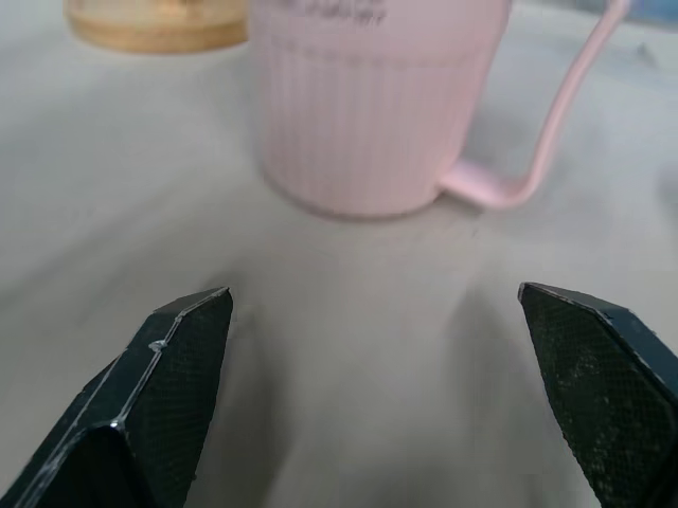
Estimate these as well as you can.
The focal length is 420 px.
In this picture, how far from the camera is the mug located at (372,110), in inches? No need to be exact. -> ~4 inches
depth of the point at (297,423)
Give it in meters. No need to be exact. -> ~0.09 meters
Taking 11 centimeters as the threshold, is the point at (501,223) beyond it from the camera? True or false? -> true
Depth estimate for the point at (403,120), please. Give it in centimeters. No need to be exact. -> ~12 centimeters
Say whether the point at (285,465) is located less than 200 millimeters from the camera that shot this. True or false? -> true
